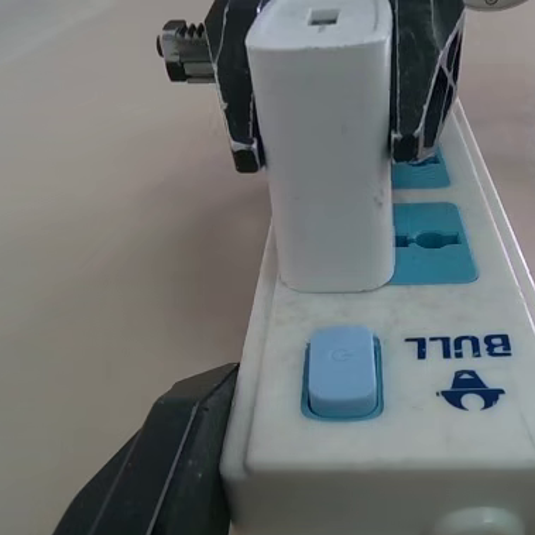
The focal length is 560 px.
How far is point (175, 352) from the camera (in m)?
0.14
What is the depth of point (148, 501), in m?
0.06
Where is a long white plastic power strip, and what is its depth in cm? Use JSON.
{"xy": [458, 367], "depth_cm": 9.1}
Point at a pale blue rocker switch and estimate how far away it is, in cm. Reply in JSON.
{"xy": [339, 373], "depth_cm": 8.7}
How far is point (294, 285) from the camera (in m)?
0.11
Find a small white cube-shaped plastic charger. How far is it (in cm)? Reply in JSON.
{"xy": [325, 141], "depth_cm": 8.5}
